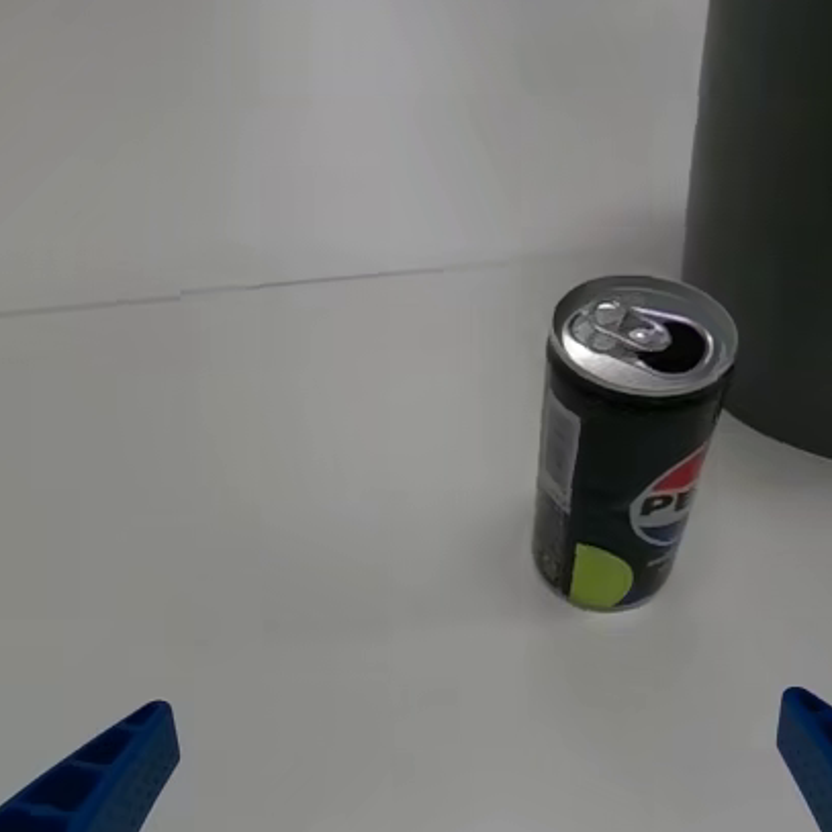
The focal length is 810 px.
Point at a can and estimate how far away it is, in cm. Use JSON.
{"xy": [630, 444], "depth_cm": 22.2}
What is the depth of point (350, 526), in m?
0.30
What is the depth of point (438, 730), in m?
0.25
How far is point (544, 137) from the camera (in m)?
0.51
